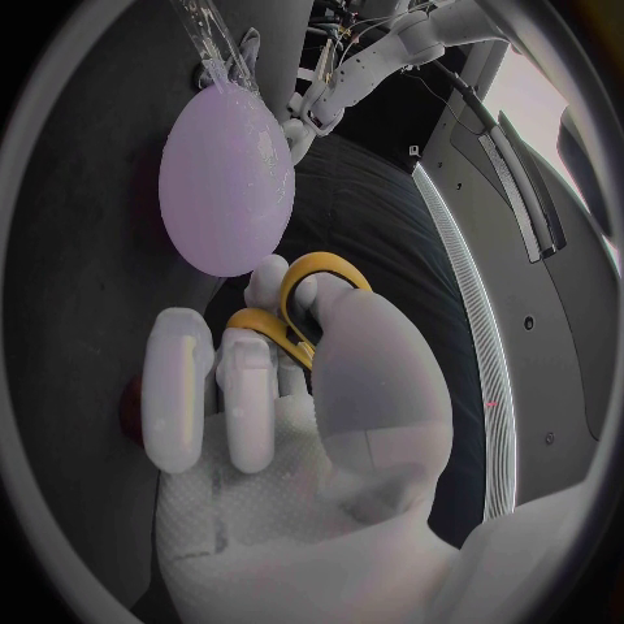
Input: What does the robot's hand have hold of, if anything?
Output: It is holding something with yellow and black loop handles, which looks like a pair of scissors.
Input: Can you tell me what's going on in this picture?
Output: A white robotic hand grips what look like yellow-handled scissors near a pale purple balloon, with another robot arm visible behind it.
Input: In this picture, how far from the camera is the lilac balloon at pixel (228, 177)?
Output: The camera is 11.7 cm from the lilac balloon at pixel (228, 177).
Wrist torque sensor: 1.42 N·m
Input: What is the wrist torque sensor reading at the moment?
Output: The wrist torque sensor reads 1.42 N·m.
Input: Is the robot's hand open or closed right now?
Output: The hand is partly closed, with its fingers curled.
